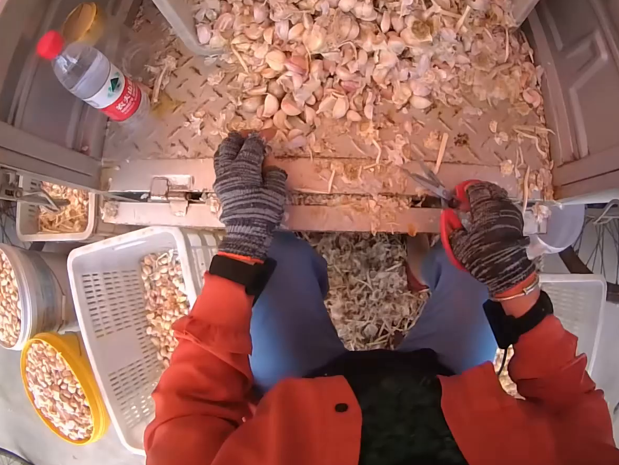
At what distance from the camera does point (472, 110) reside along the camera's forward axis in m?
0.41

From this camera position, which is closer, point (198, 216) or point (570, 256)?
point (198, 216)

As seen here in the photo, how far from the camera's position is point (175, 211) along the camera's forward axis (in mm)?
443

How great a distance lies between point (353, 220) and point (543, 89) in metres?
0.39

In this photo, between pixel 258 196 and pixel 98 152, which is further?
pixel 98 152

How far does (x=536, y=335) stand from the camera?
11.15 inches

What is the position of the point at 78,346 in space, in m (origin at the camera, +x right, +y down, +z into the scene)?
(-0.590, 0.305, 0.637)

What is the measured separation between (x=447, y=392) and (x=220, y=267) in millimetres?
274

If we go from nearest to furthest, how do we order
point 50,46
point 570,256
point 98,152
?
point 50,46 < point 98,152 < point 570,256

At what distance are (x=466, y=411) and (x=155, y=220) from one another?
1.536 feet

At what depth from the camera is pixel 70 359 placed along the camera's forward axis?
59.9 cm

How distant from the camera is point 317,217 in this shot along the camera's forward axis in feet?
1.42

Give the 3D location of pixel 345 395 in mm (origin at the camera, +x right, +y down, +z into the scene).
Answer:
(34, 153, 275)

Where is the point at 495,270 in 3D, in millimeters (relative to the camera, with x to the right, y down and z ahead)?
(199, 44, 306)

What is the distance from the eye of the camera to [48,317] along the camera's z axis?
2.289 ft

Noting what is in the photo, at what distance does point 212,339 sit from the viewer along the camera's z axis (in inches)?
11.90

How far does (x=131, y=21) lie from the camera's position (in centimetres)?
44.1

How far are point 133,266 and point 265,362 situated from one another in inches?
25.22

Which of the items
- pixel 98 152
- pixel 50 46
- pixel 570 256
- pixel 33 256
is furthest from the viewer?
pixel 570 256

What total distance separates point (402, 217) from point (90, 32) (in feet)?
1.60

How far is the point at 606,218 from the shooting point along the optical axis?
0.30 metres

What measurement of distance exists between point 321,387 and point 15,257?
0.87 m

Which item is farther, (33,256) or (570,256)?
(570,256)
